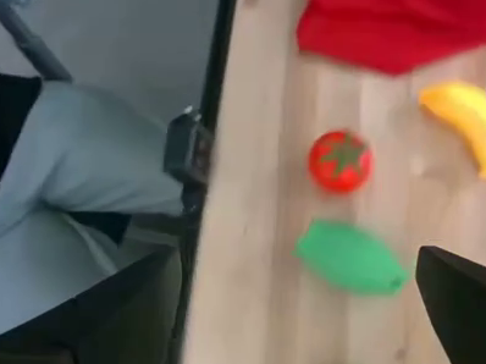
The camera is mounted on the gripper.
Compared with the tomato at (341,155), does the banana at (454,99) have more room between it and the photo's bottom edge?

yes

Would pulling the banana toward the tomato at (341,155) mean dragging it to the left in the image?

yes

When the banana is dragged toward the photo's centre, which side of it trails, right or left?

right

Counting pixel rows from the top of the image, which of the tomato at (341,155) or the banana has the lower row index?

the banana

